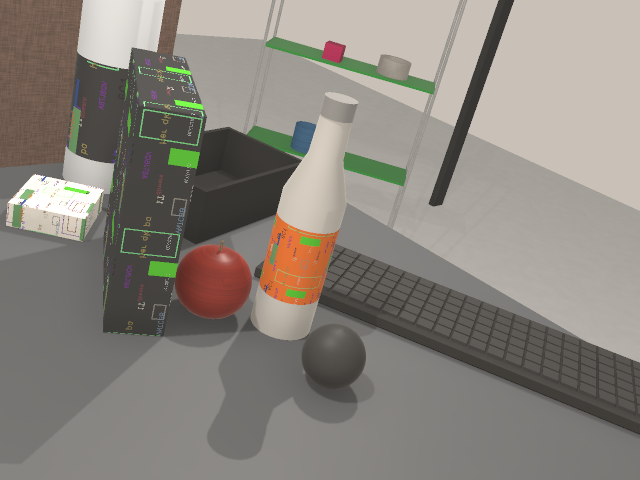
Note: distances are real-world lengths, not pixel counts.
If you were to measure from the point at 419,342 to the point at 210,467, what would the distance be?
297mm

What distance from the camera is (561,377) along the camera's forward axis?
735 millimetres

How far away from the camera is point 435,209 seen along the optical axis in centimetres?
391.7

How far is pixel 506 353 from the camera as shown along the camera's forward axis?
75.7 centimetres

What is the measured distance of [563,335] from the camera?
0.828 m

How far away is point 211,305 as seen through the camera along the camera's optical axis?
666 millimetres

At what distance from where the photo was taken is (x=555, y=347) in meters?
0.790

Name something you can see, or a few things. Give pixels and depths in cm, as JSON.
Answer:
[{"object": "box", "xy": [150, 192], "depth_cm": 58.8}, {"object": "bottle", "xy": [306, 228], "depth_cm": 65.1}]

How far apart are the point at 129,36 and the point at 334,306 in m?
0.372

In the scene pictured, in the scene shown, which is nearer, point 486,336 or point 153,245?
point 153,245

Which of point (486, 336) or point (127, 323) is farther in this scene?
point (486, 336)

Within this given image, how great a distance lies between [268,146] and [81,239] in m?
0.318

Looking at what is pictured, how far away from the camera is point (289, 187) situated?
0.654 metres

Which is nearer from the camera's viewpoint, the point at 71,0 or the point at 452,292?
the point at 452,292

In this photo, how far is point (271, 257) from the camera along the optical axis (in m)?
0.678

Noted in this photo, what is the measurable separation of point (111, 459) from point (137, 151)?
0.749ft

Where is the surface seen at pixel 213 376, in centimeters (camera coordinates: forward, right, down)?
(62.1, -9.0, 11.5)

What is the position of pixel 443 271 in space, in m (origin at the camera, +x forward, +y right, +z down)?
(0.937, 0.157, 0.040)
